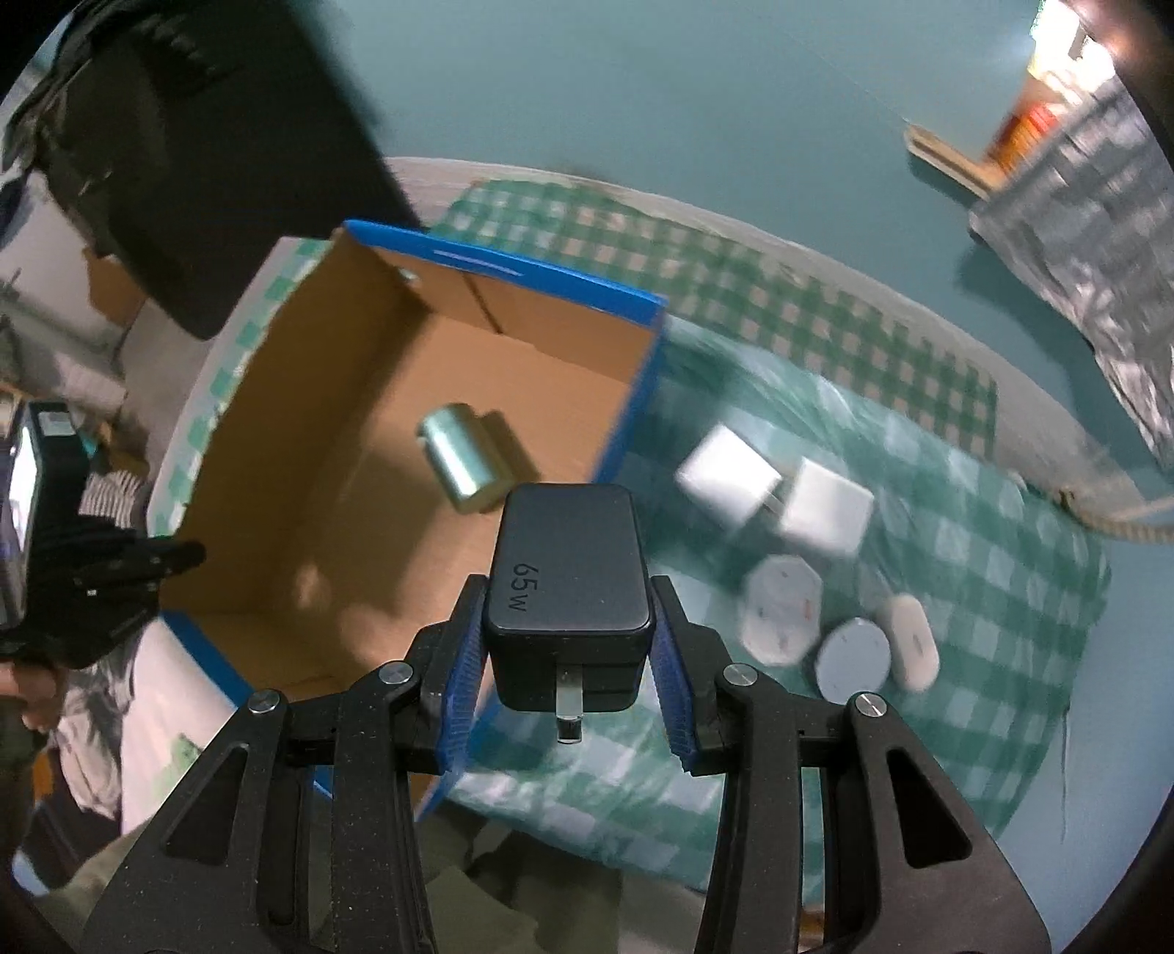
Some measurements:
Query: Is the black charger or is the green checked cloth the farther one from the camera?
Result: The green checked cloth is farther.
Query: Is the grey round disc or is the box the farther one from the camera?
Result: The box is farther.
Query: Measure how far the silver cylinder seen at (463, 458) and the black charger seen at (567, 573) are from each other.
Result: Just about 179 millimetres.
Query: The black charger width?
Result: Close to 37 millimetres.
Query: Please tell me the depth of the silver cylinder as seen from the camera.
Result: The silver cylinder sits about 267 millimetres away.
